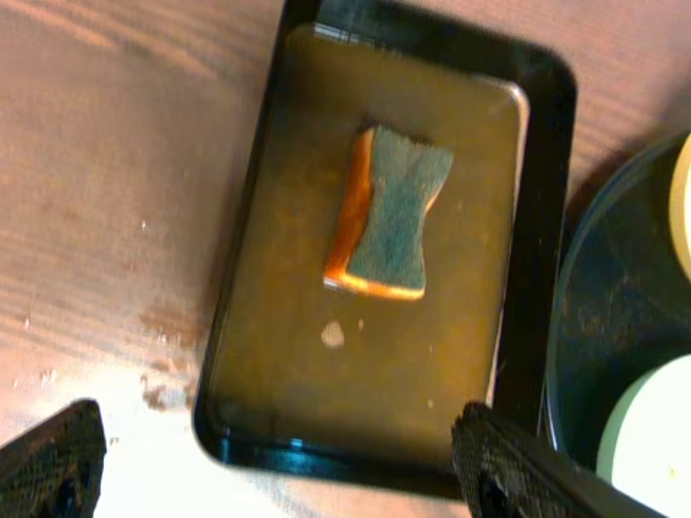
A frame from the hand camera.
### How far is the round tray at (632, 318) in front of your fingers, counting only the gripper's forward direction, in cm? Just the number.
19.6

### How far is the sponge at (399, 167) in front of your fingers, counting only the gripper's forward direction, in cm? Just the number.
19.3

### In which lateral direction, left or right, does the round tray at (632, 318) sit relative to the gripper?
right

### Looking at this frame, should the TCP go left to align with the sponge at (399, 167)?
no

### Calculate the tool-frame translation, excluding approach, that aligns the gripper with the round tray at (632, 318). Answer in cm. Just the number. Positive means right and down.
24.1, 10.3

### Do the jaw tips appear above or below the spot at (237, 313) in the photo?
below

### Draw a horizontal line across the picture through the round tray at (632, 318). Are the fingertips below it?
yes

